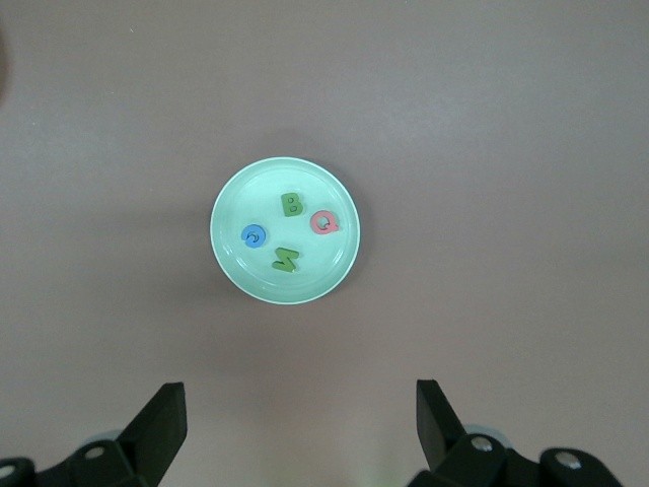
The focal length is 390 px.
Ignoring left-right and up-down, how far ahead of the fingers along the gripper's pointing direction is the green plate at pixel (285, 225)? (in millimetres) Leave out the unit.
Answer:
384
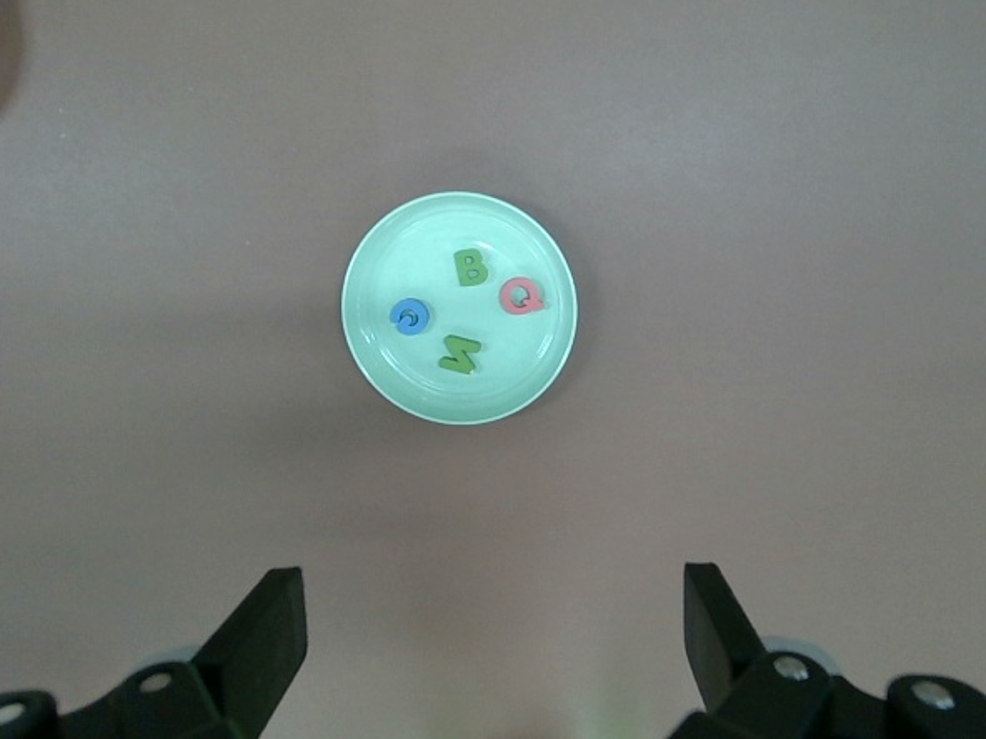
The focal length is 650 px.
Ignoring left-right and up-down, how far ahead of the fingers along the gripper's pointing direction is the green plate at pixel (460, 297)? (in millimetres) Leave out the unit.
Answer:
408
